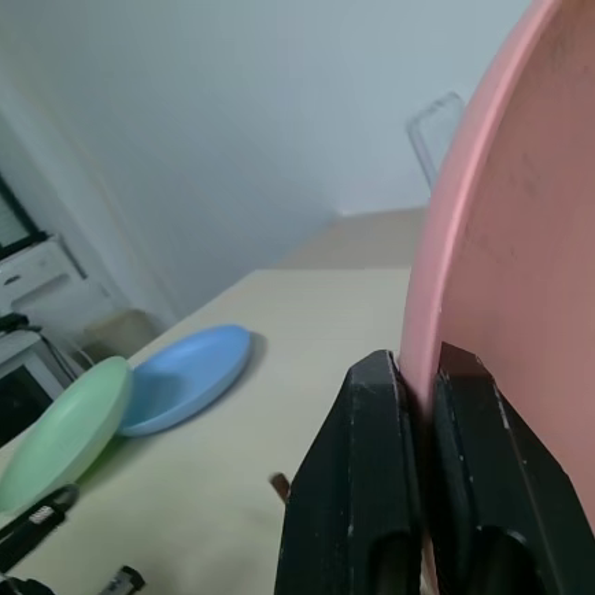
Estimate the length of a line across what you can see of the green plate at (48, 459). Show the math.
Real size ≈ 19.1 cm
Edges: (0, 513), (129, 369)
Size in pixels = √((129 − 0)² + (513 − 369)²) = 193 px
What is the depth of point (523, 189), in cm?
10.9
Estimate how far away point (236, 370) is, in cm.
57.4
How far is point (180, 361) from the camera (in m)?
0.677
